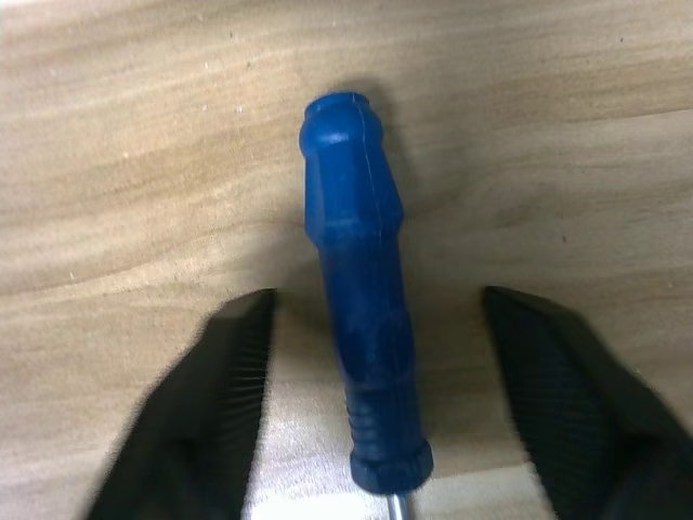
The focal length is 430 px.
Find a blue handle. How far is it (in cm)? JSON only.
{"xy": [362, 325], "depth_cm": 9.0}
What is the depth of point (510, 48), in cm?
10.4
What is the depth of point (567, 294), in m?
0.10
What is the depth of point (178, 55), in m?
0.11
